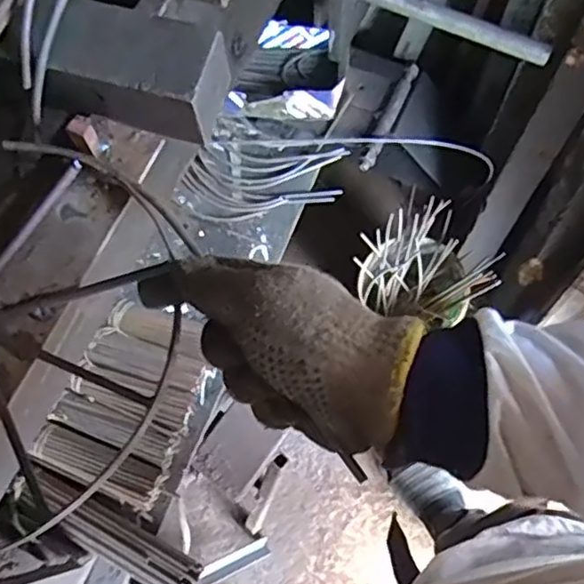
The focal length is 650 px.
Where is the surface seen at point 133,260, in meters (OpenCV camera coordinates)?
(-0.232, -0.047, 0.953)

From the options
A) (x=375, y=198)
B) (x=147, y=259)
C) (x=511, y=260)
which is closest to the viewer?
(x=147, y=259)

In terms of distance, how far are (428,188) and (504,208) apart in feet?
0.694

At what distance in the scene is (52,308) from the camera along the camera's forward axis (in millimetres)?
352

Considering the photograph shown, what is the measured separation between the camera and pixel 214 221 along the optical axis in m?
0.958

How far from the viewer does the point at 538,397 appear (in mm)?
277

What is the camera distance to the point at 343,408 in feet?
0.954

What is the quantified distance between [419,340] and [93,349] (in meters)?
0.700

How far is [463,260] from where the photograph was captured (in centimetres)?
113.4

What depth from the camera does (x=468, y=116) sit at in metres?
1.249

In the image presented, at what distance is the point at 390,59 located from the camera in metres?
1.209

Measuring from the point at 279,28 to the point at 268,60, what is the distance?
5.4 cm

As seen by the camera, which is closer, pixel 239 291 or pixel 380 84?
pixel 239 291

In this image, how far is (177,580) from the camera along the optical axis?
0.784 metres

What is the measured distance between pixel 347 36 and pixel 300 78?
17.9cm

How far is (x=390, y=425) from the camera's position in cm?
28.9

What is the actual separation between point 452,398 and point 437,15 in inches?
24.31

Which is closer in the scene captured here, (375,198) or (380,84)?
(380,84)

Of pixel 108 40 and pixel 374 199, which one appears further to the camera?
pixel 374 199

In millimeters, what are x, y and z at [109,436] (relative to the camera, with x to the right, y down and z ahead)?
(-233, 184, 834)

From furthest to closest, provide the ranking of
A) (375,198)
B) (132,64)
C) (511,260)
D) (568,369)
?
(375,198) > (511,260) > (132,64) > (568,369)

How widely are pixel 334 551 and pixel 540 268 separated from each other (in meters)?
0.620

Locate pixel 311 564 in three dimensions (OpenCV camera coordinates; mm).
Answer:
(35, 488, 1170)
